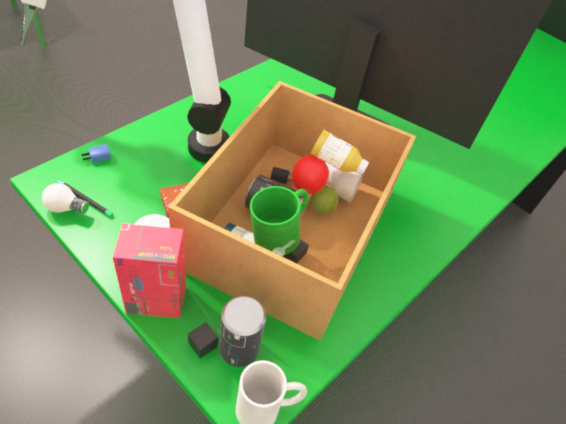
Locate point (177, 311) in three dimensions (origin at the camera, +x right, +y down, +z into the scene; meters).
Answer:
(-0.178, 0.168, 0.855)

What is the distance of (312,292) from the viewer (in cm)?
78.5

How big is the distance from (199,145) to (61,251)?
85.6 cm

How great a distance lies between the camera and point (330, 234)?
1.02 m

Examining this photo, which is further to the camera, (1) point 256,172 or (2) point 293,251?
(1) point 256,172

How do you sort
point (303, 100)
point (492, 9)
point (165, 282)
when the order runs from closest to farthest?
point (165, 282)
point (492, 9)
point (303, 100)

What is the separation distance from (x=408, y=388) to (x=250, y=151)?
93.2 centimetres

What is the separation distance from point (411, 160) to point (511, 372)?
859mm

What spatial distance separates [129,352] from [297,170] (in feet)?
2.82

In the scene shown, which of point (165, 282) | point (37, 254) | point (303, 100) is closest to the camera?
point (165, 282)

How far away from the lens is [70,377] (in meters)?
1.43

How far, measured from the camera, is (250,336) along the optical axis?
2.439ft

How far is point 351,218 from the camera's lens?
1.06 m

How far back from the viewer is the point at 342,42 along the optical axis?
1.08 m

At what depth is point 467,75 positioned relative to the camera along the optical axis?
0.99m

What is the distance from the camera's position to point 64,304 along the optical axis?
1.57m

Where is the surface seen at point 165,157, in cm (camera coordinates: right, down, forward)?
(-25.7, -11.9, 110.9)

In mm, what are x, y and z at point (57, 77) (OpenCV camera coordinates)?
(-994, -594, 2244)

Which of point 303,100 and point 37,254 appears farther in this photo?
point 37,254

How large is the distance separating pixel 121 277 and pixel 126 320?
137mm

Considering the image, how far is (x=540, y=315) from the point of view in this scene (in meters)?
1.76

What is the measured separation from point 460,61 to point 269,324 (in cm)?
61.4
